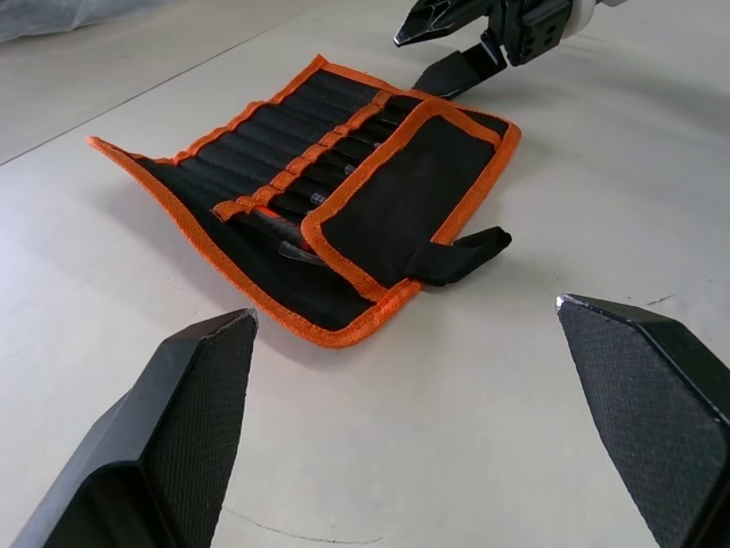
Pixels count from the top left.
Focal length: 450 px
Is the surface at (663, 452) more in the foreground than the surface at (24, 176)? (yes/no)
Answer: Yes
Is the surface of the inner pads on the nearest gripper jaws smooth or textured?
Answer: Textured
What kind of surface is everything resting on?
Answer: It is a flat, pale tabletop with a few dark scuff marks.
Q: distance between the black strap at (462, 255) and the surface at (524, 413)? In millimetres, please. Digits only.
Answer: 77
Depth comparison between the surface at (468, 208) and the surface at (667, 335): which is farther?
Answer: surface at (468, 208)
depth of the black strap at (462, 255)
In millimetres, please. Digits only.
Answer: 209
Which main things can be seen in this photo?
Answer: An open tool pouch and robot grippers
